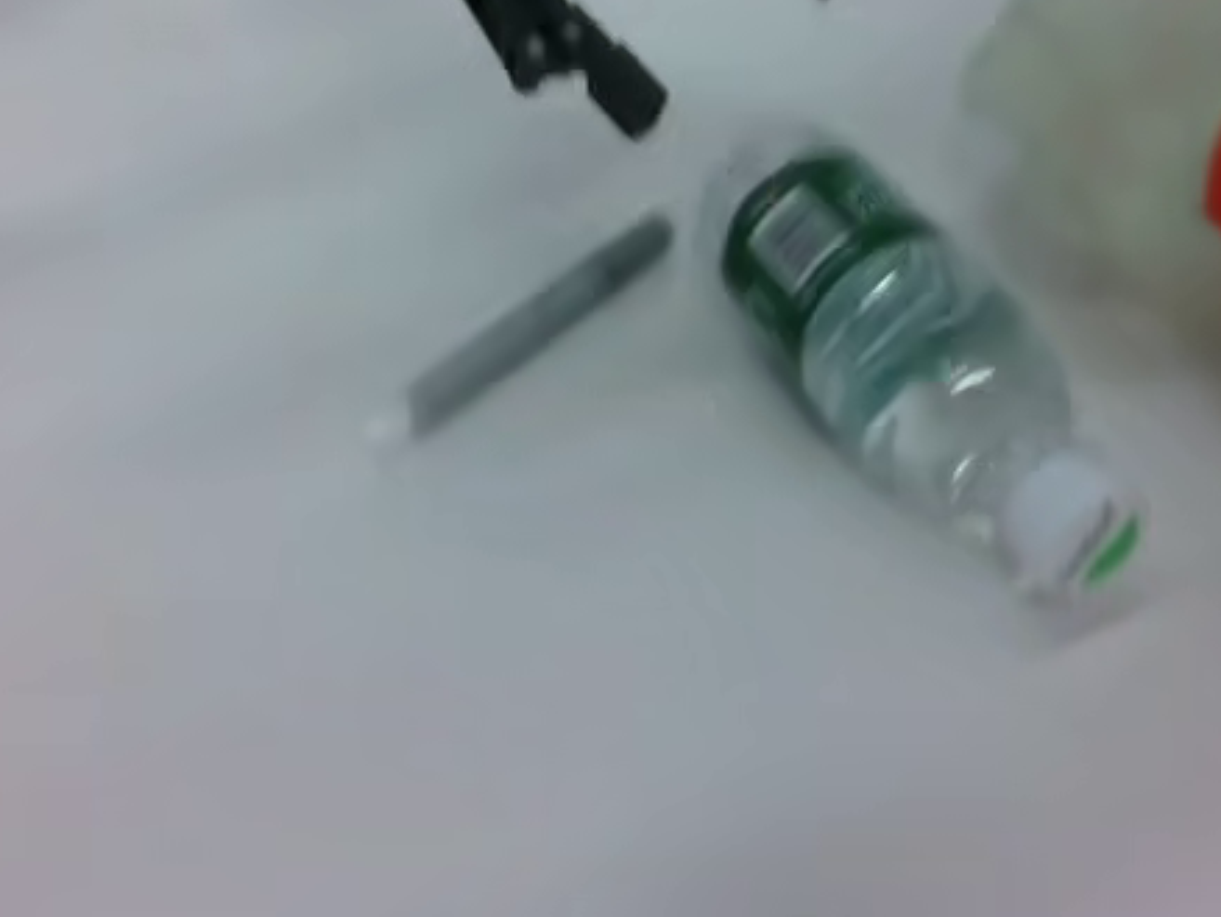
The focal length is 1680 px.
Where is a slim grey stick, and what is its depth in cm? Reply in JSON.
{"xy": [511, 344], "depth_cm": 53.1}
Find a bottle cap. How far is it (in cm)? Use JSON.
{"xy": [1069, 528], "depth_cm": 40.4}
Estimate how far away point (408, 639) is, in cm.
45.2
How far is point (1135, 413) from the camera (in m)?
0.48
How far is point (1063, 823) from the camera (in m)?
0.38
